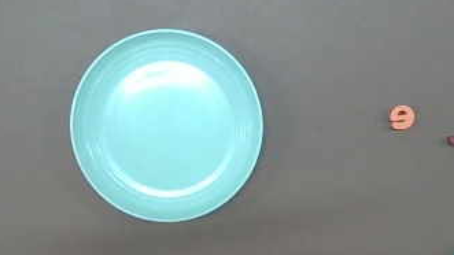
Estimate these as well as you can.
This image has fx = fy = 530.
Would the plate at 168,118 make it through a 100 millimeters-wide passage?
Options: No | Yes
No

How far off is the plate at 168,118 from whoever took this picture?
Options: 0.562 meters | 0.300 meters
0.562 meters

